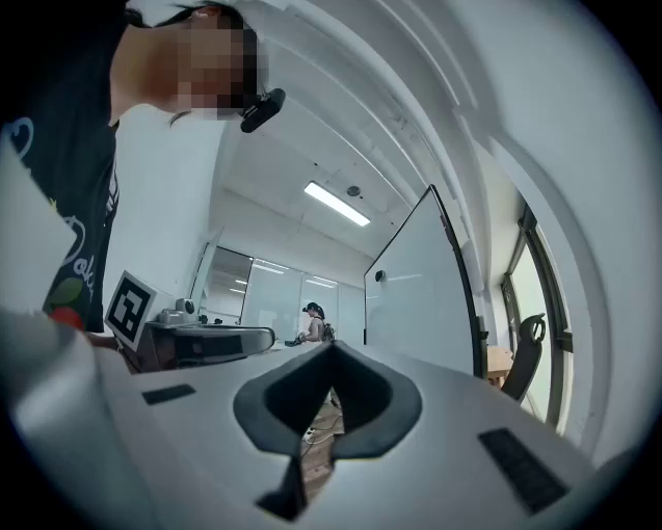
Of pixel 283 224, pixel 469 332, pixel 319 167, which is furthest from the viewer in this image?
pixel 283 224

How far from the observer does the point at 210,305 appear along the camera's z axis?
7.839 feet

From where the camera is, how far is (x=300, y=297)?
11.114 ft

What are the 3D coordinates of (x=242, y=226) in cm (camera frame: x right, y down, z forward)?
(-181.0, -79.8, 291.9)

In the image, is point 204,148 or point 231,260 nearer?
point 204,148

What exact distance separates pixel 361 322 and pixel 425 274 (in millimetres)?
3901

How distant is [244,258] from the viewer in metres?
2.912

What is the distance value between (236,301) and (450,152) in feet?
11.263

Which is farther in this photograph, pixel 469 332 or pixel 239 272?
pixel 239 272

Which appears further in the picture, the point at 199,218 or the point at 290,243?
the point at 290,243

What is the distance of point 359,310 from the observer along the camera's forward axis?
429.1 cm

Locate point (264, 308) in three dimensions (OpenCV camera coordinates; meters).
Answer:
(-1.275, 0.828, 2.819)

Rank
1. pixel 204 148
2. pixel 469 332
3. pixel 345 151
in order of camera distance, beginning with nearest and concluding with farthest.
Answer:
pixel 469 332 → pixel 204 148 → pixel 345 151

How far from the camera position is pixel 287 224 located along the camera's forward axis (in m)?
3.535

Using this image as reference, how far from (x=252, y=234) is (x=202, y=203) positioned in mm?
1492

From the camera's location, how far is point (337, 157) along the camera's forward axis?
2.104 meters

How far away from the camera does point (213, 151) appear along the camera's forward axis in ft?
3.696

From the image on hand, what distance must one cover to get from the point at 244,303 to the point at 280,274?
3.068 feet

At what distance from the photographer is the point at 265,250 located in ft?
10.262

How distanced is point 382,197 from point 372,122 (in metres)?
1.437

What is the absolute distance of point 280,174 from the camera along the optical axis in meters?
2.440

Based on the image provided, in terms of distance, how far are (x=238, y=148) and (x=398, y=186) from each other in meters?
2.520

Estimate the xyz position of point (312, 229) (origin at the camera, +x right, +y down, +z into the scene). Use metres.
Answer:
(-0.479, -0.919, 3.932)
